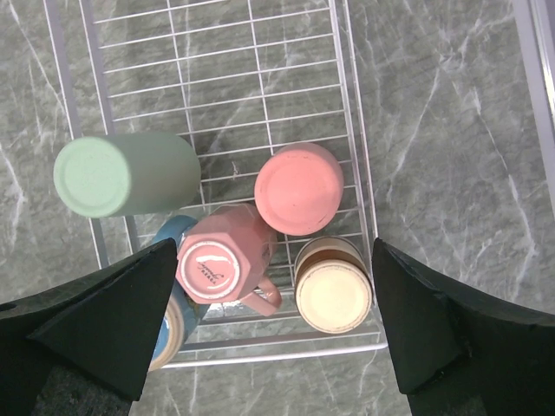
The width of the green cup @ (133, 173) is 6.3 cm.
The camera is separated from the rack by 40.1 cm.
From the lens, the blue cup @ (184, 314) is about 27.9 cm away.
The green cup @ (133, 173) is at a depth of 25.0 cm.
